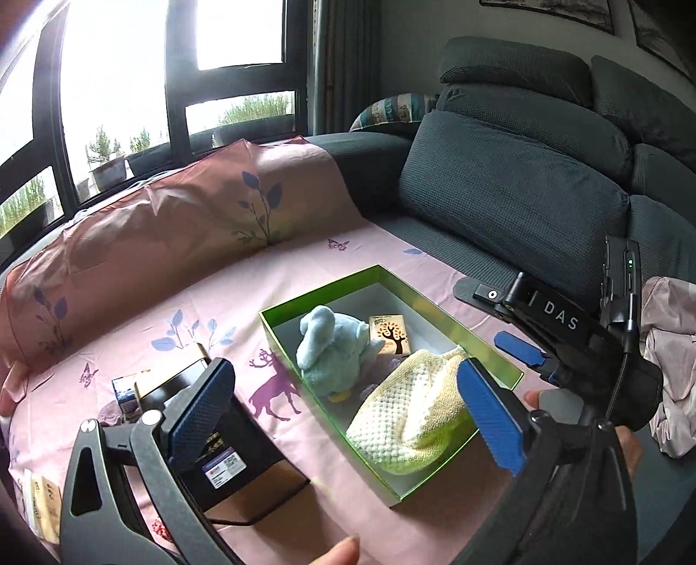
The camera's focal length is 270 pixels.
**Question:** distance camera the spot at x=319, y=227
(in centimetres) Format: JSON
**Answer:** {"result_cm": 64.8}

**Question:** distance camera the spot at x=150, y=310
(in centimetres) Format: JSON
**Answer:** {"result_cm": 42.0}

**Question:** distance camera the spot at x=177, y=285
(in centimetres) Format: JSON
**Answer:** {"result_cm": 47.3}

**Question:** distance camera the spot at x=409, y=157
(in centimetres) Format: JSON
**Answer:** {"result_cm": 73.9}

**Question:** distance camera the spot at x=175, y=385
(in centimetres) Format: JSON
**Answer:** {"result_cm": 18.4}

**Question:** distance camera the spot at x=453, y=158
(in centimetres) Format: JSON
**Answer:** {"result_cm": 63.2}

